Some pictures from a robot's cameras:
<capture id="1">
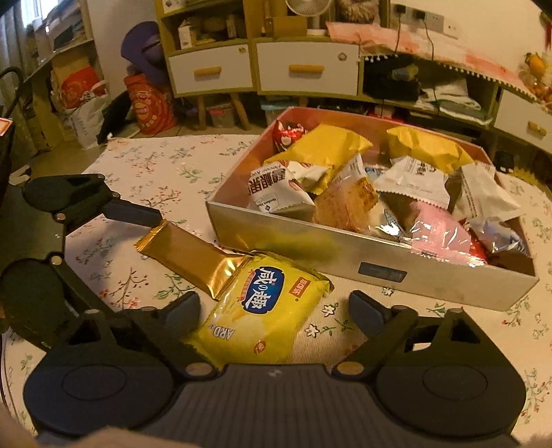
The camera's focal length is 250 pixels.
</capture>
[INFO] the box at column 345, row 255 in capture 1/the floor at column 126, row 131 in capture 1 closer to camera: box
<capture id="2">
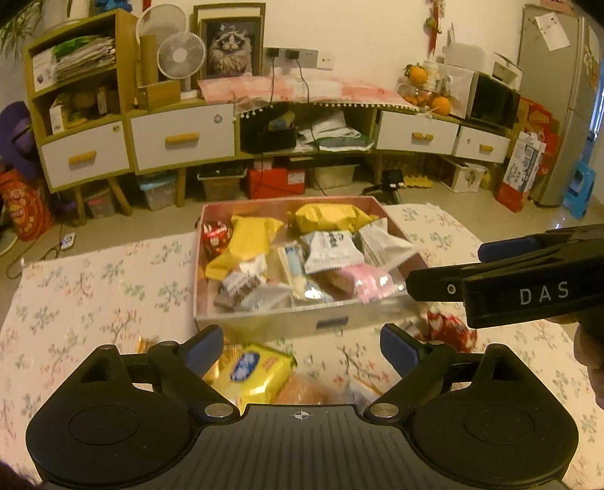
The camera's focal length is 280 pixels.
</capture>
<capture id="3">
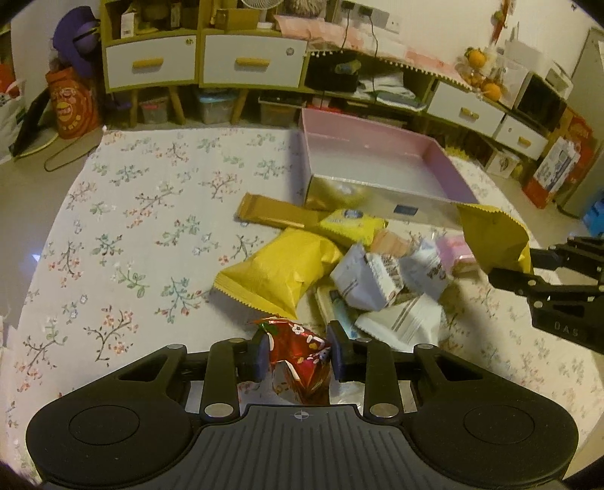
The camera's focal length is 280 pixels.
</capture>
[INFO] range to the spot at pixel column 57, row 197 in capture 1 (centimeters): 14.1
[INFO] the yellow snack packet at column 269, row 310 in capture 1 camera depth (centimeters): 14.2
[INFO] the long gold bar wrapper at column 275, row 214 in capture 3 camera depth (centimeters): 30.3
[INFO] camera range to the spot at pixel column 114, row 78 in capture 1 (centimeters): 120.7
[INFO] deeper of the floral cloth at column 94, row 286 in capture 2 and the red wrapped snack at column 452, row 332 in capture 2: floral cloth
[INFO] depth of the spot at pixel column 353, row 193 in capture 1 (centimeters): 17.0
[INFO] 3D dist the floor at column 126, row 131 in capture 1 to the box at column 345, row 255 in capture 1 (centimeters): 159.5
